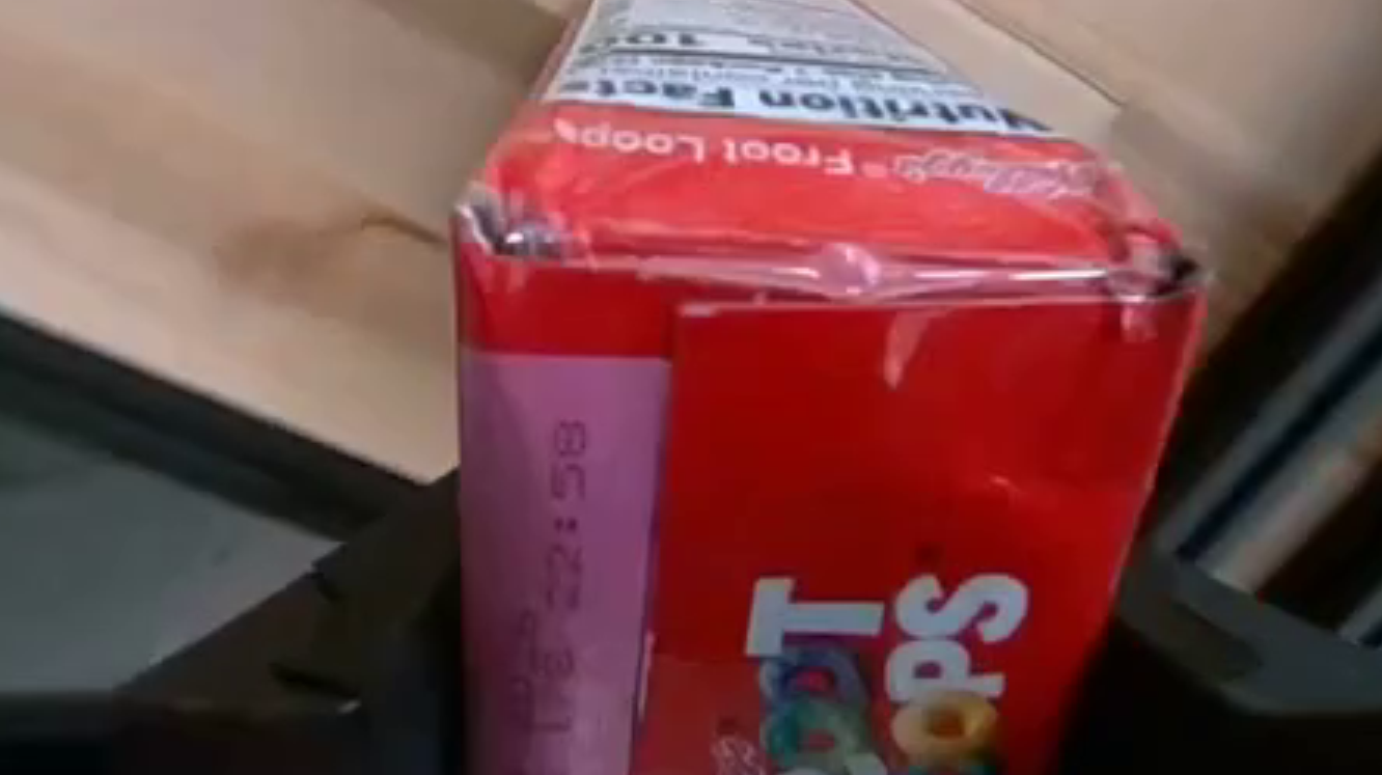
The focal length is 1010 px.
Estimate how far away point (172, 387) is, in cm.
19.1
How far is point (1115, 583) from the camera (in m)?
0.064
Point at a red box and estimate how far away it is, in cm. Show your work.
Location: (826, 462)
Edge pixels: (462, 418), (1171, 418)
Span in the image = 1171 - 462 = 709 px
Real span: about 4.2 cm
Depth = focal length * real span / span in the image = 1010 * 4.2 / 709 = 6.0 cm
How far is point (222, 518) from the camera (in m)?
0.202
